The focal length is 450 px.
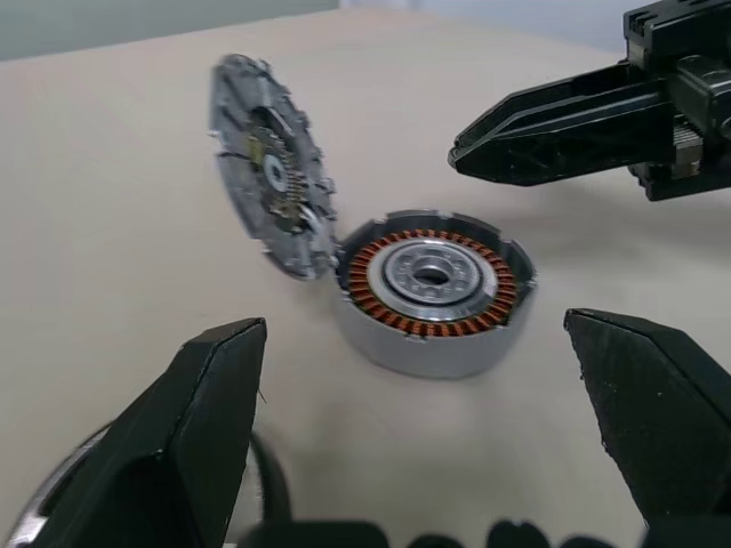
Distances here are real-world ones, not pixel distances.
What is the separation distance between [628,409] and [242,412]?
7.2 cm

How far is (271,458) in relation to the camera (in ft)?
0.455

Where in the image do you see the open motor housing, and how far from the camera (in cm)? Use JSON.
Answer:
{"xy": [434, 290], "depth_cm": 16.8}

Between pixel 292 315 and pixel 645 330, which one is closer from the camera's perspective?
pixel 645 330

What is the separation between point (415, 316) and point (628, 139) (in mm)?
97

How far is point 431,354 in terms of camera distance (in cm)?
15.9

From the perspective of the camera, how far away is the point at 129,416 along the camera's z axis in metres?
0.065

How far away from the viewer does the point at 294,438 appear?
0.479 feet

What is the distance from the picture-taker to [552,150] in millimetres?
160

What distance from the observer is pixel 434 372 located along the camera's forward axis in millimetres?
165

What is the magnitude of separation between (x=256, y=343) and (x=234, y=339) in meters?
0.014

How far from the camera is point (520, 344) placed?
0.596ft

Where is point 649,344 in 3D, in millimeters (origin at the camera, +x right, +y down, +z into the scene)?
(48, 12, 76)

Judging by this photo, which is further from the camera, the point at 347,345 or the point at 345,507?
the point at 347,345

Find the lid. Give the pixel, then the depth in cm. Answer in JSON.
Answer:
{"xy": [268, 166], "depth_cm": 15.1}

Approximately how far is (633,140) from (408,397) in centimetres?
12.0

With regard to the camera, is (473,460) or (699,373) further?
(473,460)

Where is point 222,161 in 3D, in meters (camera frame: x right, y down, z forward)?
(-0.039, -0.032, 0.123)

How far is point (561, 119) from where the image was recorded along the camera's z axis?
15.8 centimetres
